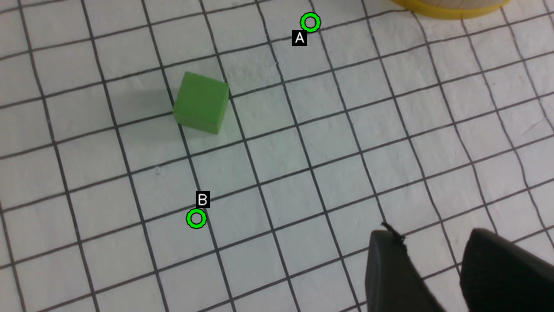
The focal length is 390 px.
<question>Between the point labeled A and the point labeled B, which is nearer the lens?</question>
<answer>the point labeled B</answer>
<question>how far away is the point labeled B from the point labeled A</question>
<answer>212 millimetres</answer>
